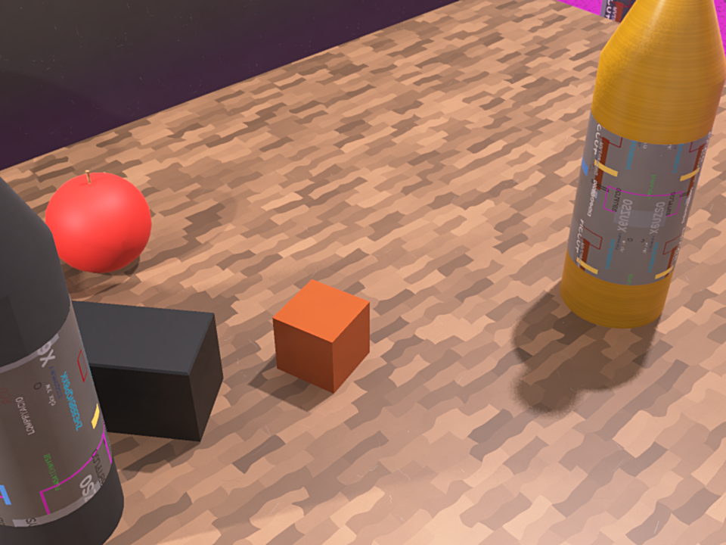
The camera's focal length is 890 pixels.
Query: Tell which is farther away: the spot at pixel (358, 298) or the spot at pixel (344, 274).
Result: the spot at pixel (344, 274)
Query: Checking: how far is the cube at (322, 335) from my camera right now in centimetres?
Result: 56.1 centimeters
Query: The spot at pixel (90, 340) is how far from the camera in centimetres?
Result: 53.8 centimeters
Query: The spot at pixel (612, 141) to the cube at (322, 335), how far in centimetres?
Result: 21.8 centimeters
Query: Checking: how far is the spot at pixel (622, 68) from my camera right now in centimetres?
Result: 53.0 centimeters
